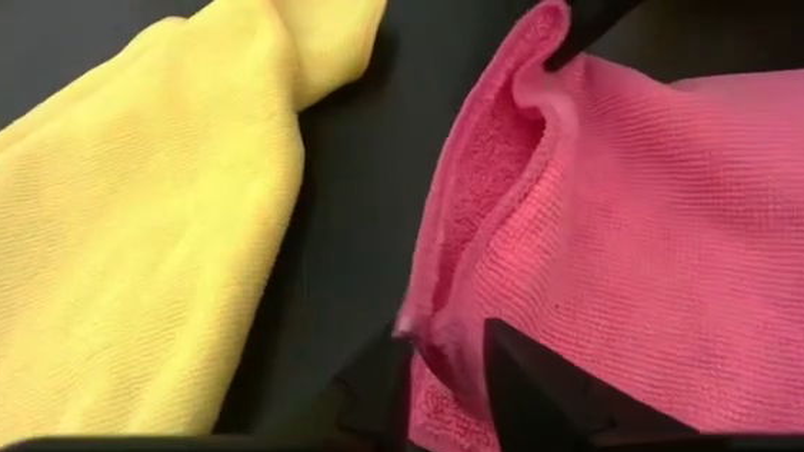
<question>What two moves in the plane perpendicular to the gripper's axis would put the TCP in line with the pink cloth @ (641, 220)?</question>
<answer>Right 6.9 cm, up 1.5 cm</answer>
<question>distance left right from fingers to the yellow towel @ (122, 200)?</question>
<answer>Left 12.8 cm</answer>
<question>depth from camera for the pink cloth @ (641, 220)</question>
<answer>15.5 cm</answer>
